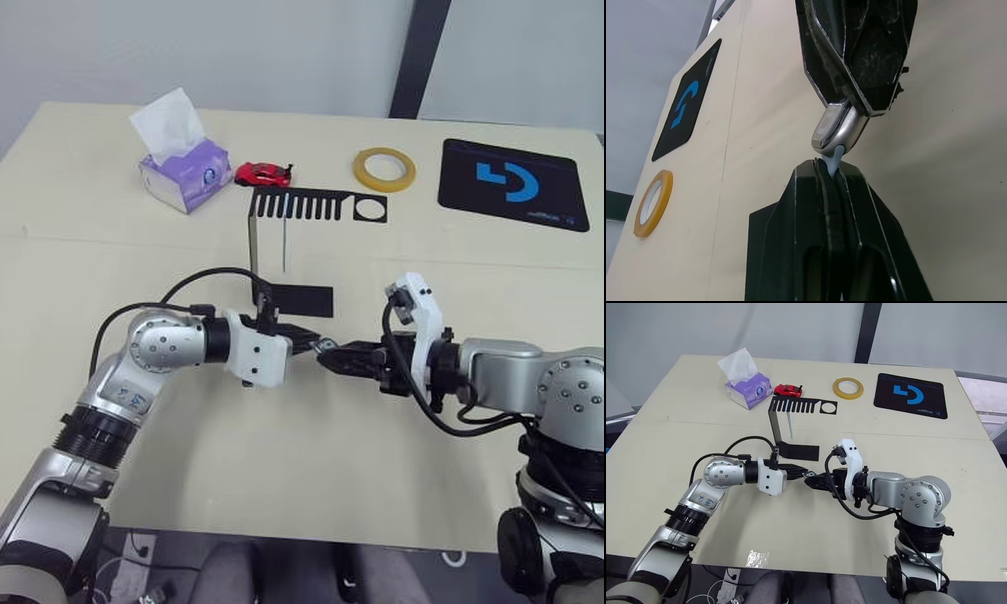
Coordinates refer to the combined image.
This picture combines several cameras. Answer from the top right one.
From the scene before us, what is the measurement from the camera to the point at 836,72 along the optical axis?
0.073 metres

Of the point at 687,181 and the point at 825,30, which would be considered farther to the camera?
the point at 687,181

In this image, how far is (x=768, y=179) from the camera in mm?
230

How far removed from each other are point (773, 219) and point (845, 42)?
50mm

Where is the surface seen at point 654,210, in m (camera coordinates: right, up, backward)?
(-0.237, -0.091, -0.382)

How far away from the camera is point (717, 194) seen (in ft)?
0.949

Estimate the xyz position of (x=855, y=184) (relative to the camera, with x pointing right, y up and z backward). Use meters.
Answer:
(0.014, -0.009, -0.069)

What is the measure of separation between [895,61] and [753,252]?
0.192m

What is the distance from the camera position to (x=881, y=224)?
6.1cm

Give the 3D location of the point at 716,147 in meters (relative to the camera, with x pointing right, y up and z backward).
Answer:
(-0.123, 0.006, -0.341)

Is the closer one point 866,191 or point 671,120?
point 866,191

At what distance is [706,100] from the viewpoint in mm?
476

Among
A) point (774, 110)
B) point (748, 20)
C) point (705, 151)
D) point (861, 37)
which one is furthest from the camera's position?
point (748, 20)

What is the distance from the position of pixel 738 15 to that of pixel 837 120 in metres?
0.542

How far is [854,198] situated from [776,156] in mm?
176

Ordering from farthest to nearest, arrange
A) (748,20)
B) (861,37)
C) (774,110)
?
(748,20) > (774,110) > (861,37)

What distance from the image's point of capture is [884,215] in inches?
2.49

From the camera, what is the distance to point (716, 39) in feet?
1.826

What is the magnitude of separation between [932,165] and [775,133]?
0.528 ft

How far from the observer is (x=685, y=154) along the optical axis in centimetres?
43.7

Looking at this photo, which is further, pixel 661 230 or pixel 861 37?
pixel 661 230

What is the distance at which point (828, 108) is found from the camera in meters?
0.082

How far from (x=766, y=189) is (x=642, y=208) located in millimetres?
335
